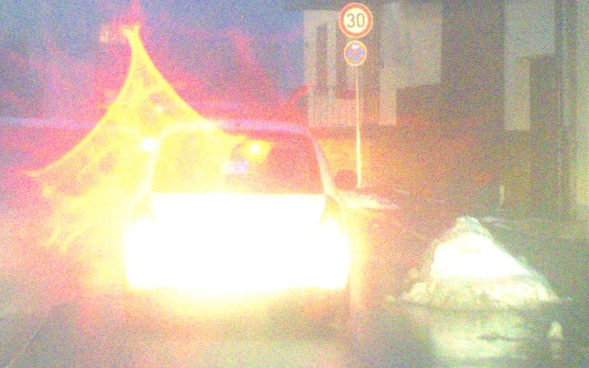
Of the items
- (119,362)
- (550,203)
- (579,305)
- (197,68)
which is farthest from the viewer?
(197,68)

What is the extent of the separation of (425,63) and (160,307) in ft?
81.6

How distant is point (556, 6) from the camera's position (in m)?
31.9

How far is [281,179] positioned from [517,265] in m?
3.31

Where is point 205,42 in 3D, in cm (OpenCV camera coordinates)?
(-279, -438, 7316)

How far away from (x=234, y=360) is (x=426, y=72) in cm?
2498

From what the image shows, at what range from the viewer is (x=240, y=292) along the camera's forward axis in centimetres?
1550

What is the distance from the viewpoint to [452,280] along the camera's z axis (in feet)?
59.4

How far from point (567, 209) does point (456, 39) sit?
27.1ft

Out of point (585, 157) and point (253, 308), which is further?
point (585, 157)

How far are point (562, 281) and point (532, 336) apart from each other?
1.59 feet

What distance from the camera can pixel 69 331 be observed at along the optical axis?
15.7 metres

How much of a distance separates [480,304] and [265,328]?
107 inches

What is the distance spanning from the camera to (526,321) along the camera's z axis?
17790 millimetres

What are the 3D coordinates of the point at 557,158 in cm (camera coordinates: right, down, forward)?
(374, -37, 3320)

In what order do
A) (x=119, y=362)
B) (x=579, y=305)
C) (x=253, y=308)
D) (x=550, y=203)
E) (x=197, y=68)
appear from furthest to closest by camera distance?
(x=197, y=68) > (x=550, y=203) > (x=579, y=305) > (x=253, y=308) > (x=119, y=362)

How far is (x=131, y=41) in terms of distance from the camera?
72.3 m

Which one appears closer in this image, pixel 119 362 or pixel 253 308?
pixel 119 362

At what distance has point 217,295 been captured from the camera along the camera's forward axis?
15.5 meters

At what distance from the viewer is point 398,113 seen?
140ft

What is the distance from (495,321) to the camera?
17.9m

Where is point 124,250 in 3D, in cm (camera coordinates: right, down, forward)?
(-113, 44, 1558)
